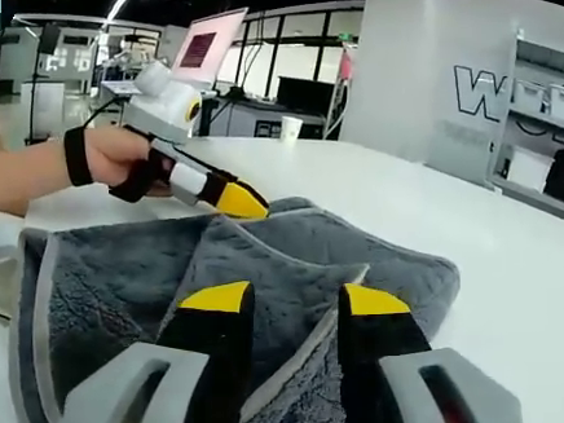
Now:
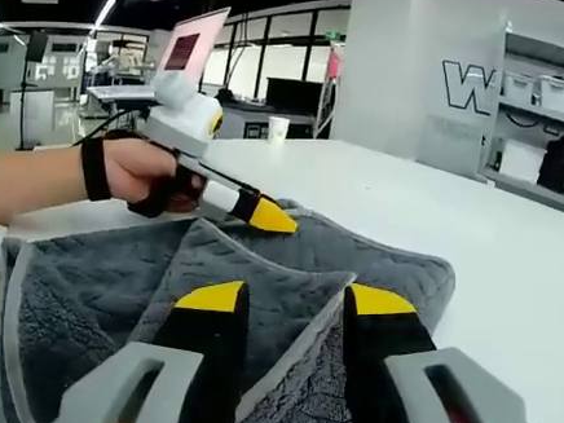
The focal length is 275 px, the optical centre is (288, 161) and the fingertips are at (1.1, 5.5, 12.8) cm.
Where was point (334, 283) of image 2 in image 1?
[349, 277]
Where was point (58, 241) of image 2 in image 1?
[77, 232]
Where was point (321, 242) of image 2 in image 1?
[334, 240]
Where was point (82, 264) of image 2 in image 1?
[102, 256]
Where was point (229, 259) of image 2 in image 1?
[250, 253]
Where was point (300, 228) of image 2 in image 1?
[313, 225]
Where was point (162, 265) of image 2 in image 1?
[184, 258]
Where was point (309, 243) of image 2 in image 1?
[323, 240]
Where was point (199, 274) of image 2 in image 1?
[224, 267]
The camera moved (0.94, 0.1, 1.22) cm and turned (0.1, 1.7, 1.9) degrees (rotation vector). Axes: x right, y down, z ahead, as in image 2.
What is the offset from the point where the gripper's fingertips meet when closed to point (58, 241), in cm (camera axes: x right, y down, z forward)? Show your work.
Same point in image 1: (77, 232)
Lens distortion: too large to triangulate
Estimated depth: about 17.5 cm
Right of the camera: about -20.8 cm
Down from the camera: about 7.2 cm
From the fingertips = (right, down, depth) - fingertips = (-20.8, 7.2, 17.5) - (1.1, 5.5, 12.8) = (-21.9, 1.7, 4.7) cm
Is that point where the fingertips would close? no
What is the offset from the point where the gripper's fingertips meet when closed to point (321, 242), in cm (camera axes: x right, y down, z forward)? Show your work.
Same point in image 1: (334, 240)
Lens distortion: small
Corrected for the turn = (334, 240) rotated by (-0.1, -1.7, -1.9) degrees = (328, 239)
Shift in x = 328 - 321 = 7 px, too small to triangulate
Estimated depth: about 25.9 cm
Right of the camera: about 3.2 cm
Down from the camera: about 7.9 cm
From the fingertips = (right, down, depth) - fingertips = (3.2, 7.9, 25.9) - (1.1, 5.5, 12.8) = (2.1, 2.4, 13.1) cm
Is that point where the fingertips would close? no
